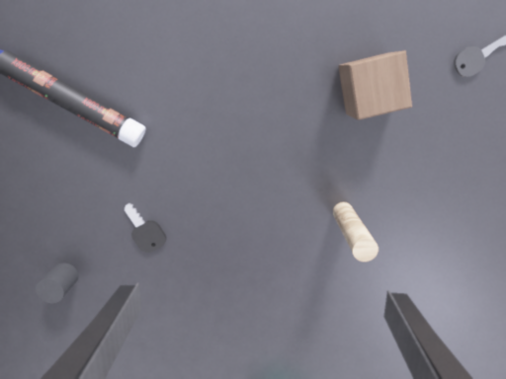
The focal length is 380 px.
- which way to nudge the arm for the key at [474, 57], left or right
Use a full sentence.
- To line up with the key at [474, 57], the gripper must shift right.
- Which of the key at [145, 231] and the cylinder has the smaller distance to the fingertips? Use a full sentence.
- Between the key at [145, 231] and the cylinder, the closer to the fingers is the cylinder.
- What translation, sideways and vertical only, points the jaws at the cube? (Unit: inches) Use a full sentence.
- Along its own axes, the gripper should go toward the cube by 3.0 inches right and 2.3 inches up.
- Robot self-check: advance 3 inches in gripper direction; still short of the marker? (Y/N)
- Y
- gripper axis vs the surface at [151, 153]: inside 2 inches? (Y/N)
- N
